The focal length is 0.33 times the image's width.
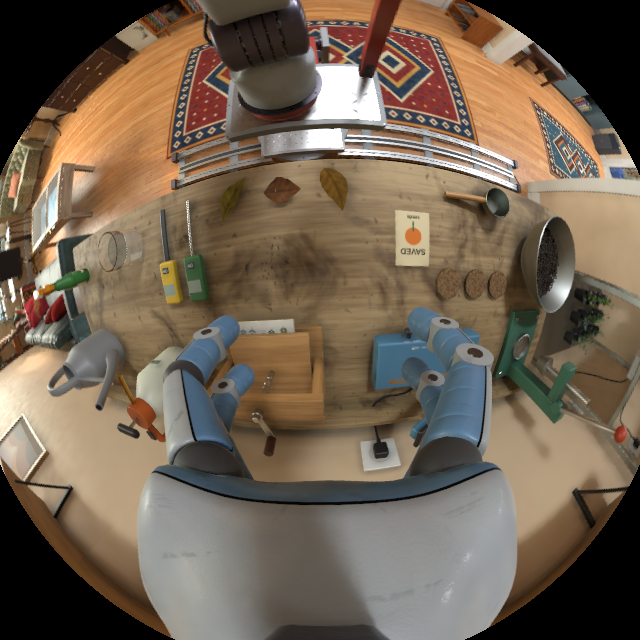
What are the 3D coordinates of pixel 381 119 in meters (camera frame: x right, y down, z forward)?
(0.130, -0.423, 0.290)

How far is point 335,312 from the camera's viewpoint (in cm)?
42.9

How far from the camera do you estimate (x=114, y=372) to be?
353mm

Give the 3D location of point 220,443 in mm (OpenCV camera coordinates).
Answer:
(-27, 33, 46)

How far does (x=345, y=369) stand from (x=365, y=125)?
55.1 centimetres

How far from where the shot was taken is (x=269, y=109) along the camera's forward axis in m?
0.252

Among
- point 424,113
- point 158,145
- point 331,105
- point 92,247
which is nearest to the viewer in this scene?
point 331,105

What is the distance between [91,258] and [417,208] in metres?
0.919

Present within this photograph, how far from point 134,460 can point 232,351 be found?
1.517 ft

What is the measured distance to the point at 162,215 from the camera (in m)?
0.331

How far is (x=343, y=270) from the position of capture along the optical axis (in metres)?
0.397

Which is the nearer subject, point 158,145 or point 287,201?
point 287,201

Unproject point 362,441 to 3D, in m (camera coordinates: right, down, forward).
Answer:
(0.101, 0.290, 0.441)

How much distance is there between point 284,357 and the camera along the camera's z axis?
0.420 meters

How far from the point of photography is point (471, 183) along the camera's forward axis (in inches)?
12.27

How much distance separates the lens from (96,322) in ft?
1.473

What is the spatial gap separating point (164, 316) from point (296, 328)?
0.349 meters

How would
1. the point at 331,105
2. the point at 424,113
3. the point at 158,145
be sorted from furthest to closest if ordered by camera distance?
the point at 158,145
the point at 424,113
the point at 331,105

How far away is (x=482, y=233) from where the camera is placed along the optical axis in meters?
0.352

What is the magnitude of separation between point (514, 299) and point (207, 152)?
174.5cm

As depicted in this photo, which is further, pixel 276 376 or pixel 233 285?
pixel 276 376

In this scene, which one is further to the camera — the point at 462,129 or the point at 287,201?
the point at 462,129

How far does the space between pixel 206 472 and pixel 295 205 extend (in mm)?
402
